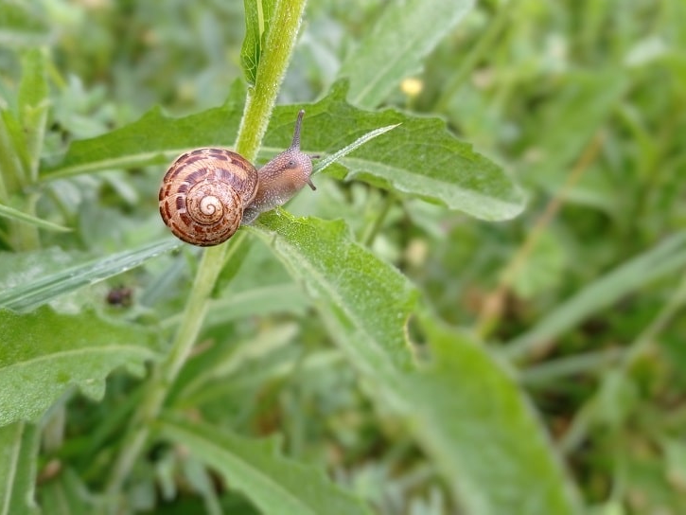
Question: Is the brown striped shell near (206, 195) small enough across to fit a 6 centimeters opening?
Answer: Yep.

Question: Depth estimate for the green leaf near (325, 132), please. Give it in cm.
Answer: Approximately 29.3 centimeters.

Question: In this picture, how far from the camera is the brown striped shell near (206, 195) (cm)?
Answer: Approximately 27.3 centimeters.

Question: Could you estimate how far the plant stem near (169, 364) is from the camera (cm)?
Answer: Approximately 30.9 centimeters.

